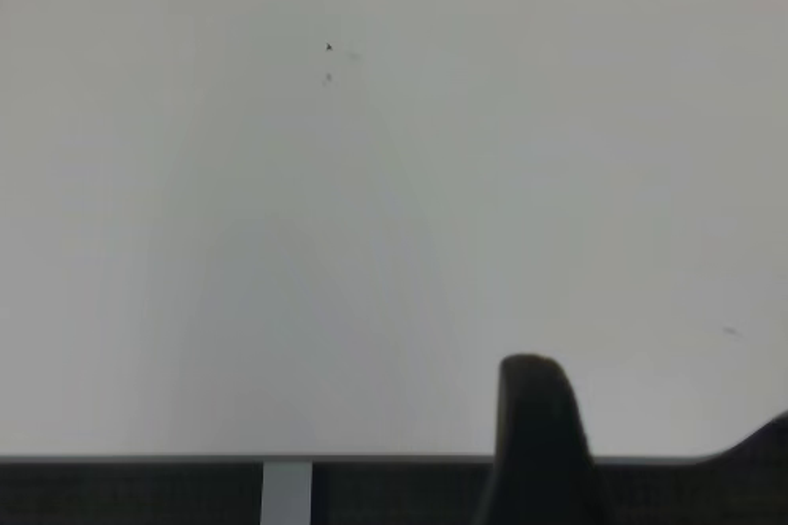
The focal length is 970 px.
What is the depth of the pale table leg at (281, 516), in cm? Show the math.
Real size ≈ 6.4 cm
Endpoints: (260, 516), (309, 517)
Apparent size = √((309 − 260)² + (517 − 516)²) = 49 px
Distance from the camera = focal length × real size ÷ apparent size = 970 × 6.4 ÷ 49 = 126.7 cm
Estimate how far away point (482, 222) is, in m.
0.520
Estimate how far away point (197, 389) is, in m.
0.487
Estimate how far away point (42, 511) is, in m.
1.310
